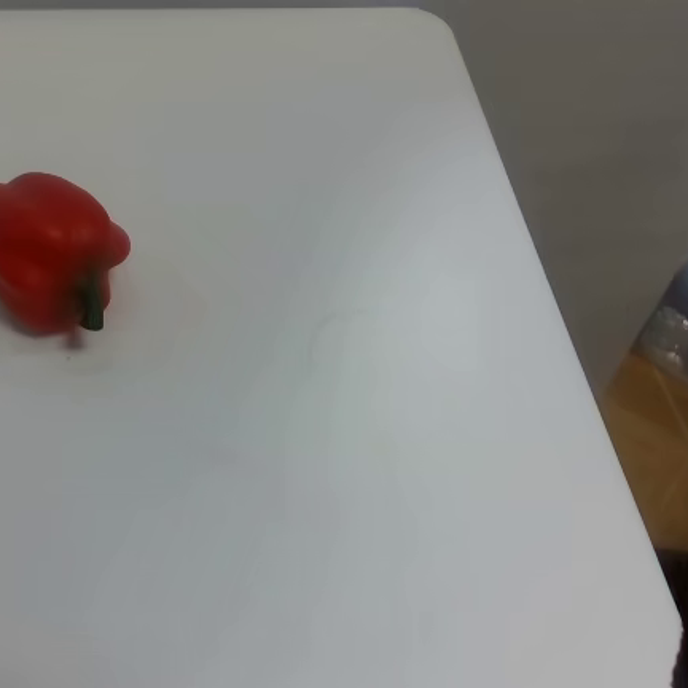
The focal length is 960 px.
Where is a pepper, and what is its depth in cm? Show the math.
Location: (48, 239)
Edges: (35, 173), (74, 330)
Size in pixels = √((74 - 35)² + (330 - 173)²) = 162 px
Actual size ≈ 7.2 cm
Depth = focal length · actual size / size in pixels = 960 · 7.2 / 162 = 42.7 cm
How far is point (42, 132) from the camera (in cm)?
51.9
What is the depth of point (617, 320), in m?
1.103
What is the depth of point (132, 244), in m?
0.469
